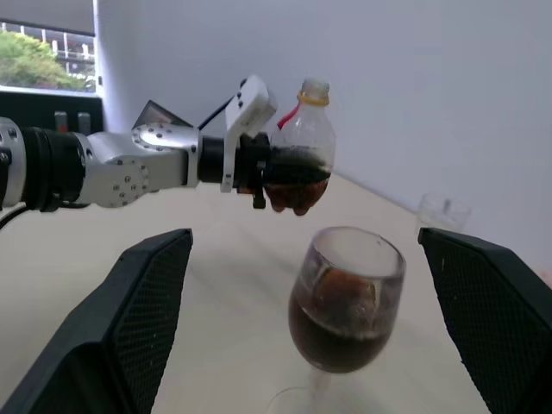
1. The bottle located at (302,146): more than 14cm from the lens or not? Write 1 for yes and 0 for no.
1
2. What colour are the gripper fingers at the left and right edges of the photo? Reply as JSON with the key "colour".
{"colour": "black"}
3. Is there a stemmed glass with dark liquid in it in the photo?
Yes, a stemmed glass with dark liquid in it stands between the gripper's fingers.
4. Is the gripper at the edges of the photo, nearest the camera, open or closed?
It is open, with its two fingers spread wide apart.
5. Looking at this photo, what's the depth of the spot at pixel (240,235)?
~53.7cm
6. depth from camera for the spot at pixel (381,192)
~80.8cm
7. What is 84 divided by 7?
84 divided by 7 is 12.
